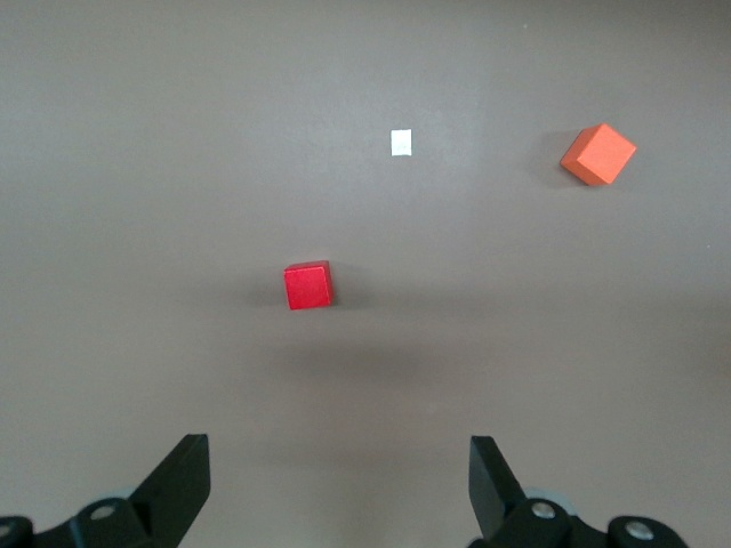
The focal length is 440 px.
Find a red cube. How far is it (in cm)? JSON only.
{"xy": [307, 287], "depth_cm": 52.2}
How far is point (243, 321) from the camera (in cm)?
57.5
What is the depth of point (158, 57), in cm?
51.5
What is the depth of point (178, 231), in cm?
55.3
